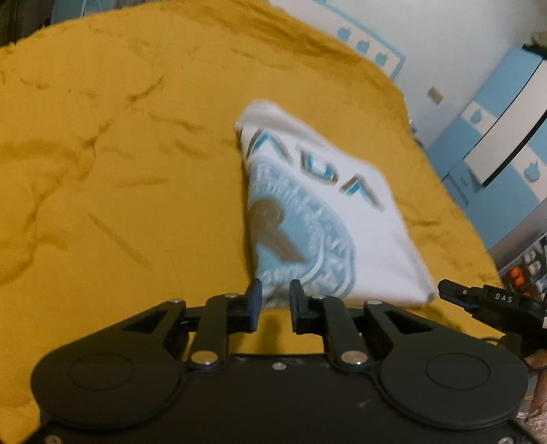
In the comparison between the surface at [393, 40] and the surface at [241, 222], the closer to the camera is the surface at [241, 222].
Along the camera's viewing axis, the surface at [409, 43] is 1355 millimeters out.
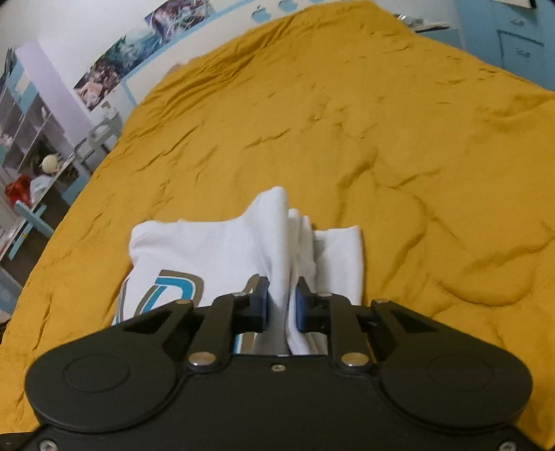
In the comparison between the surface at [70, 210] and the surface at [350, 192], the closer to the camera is the surface at [350, 192].
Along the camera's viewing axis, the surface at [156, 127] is 1038 millimeters out.
